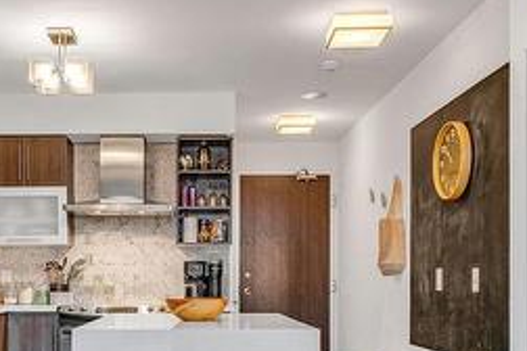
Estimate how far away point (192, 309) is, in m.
3.336
